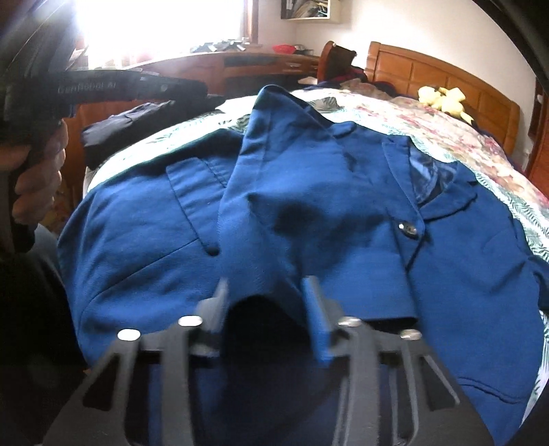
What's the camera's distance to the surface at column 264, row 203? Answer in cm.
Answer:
15.7 centimeters.
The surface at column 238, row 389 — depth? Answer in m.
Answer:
0.079 meters.
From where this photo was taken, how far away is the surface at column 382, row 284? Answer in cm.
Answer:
11.0 centimeters.
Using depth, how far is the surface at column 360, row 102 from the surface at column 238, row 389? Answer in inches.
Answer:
43.4 inches.
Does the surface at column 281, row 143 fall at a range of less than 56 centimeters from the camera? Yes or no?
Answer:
Yes.
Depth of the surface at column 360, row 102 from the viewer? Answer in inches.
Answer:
32.1 inches.
